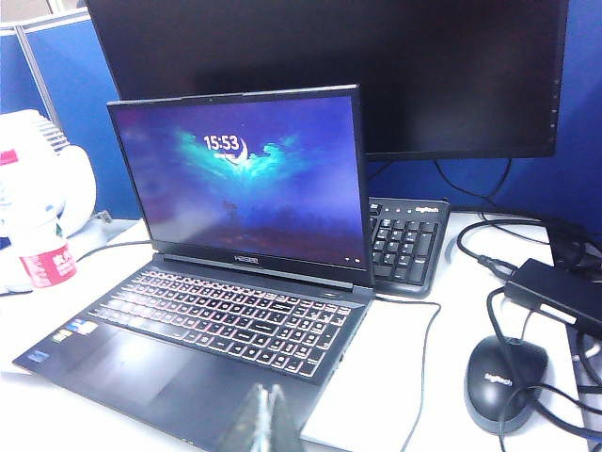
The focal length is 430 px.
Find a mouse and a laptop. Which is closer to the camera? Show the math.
Mouse: at (490, 385), depth ≈ 35.3 cm
Laptop: at (251, 294), depth ≈ 54.0 cm
Compare the depths: 35.3 < 54.0
Closer to the camera: mouse
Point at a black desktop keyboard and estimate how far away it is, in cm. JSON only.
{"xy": [408, 226], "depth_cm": 56.9}
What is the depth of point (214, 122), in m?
0.50
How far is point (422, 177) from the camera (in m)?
0.72
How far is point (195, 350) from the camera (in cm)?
46.2
